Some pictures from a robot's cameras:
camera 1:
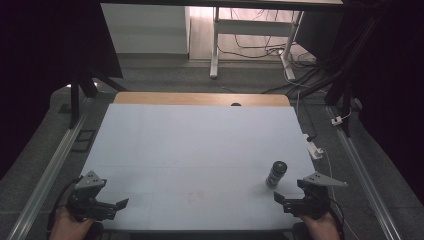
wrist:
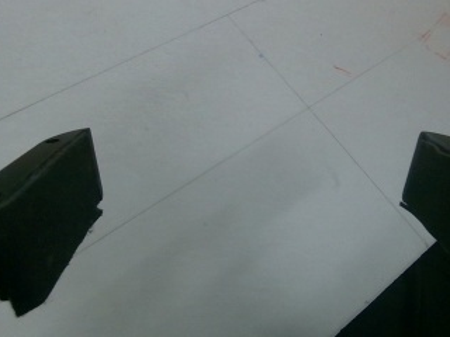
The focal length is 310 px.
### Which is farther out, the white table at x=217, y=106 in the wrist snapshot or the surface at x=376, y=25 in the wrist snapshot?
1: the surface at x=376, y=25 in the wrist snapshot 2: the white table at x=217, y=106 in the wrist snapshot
1

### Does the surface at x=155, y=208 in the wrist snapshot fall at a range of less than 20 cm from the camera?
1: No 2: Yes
2

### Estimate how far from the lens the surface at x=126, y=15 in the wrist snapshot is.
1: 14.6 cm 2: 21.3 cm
2

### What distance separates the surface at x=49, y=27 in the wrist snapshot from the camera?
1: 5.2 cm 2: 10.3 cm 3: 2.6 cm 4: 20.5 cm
4

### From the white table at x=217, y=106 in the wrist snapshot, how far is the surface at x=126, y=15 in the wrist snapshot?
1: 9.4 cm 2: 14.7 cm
1

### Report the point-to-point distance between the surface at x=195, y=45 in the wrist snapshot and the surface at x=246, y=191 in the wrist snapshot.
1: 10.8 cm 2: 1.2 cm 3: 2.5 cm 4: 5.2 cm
1

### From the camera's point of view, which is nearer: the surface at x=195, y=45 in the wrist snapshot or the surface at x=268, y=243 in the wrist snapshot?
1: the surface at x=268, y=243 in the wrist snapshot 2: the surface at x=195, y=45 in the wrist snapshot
1

